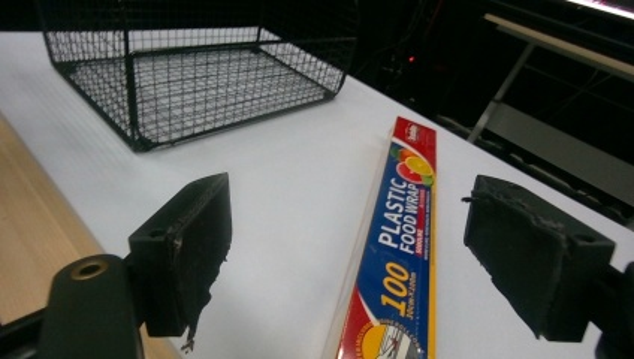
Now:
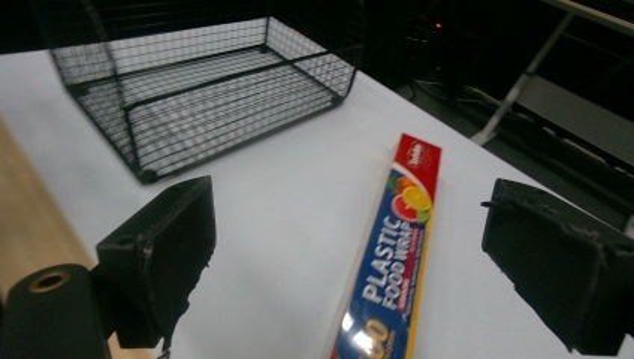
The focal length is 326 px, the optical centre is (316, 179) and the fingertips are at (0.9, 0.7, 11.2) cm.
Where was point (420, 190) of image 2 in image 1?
[422, 160]
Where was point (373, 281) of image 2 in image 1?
[387, 230]
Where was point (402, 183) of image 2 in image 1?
[404, 153]
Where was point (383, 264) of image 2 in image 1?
[395, 216]
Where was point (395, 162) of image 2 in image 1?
[394, 137]
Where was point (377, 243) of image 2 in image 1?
[387, 198]
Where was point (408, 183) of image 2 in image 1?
[410, 153]
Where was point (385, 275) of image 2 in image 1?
[398, 225]
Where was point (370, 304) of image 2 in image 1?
[387, 248]
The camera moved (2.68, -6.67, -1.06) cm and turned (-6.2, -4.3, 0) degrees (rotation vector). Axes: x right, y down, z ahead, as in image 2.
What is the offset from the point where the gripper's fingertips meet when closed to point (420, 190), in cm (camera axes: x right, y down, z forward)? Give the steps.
In image 1: (422, 160)
Lens distortion: small
Corrected for the turn = (422, 160) rotated by (6.2, 4.3, 0) degrees = (451, 123)
Disparity in y = 123 - 190 = -67 px
Pixels from centre = 123 - 179 = -56 px
Depth = (focal length * move down - pixels from centre * move ahead) / disparity = (326 * (-6.67) - (-56) * (-1.06)) / (-67) = (-2174.42 - 59.36) / (-67) = -2233.78 / (-67) = 33.3 cm
Right of the camera = (x - centre x) * depth / focal length = (420 - 316) * 33.3 / 326 = 10.6 cm
Down from the camera = (y - centre y) * depth / focal length = (190 - 179) * 33.3 / 326 = 1.1 cm
Offset = (right, down, depth) - fingertips = (10.6, 1.1, 33.3) - (0.9, 0.7, 11.2) = (9.7, 0.4, 22.1) cm
Would the fingertips close on that exact spot? no
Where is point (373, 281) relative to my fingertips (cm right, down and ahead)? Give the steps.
In image 1: (387, 230)
Lens distortion: small
Corrected for the turn = (387, 230) rotated by (6.2, 4.3, 0) degrees = (412, 195)
Disparity in y = 195 - 281 = -86 px
Pixels from centre = 195 - 179 = 16 px
Depth = (focal length * move down - pixels from centre * move ahead) / disparity = (326 * (-6.67) - 16 * (-1.06)) / (-86) = (-2174.42 - (-16.96)) / (-86) = -2157.46 / (-86) = 25.1 cm
Right of the camera = (x - centre x) * depth / focal length = (373 - 316) * 25.1 / 326 = 4.4 cm
Down from the camera = (y - centre y) * depth / focal length = (281 - 179) * 25.1 / 326 = 7.9 cm
Offset = (right, down, depth) - fingertips = (4.4, 7.9, 25.1) - (0.9, 0.7, 11.2) = (3.5, 7.2, 13.9) cm
Would the fingertips close on that exact spot? no
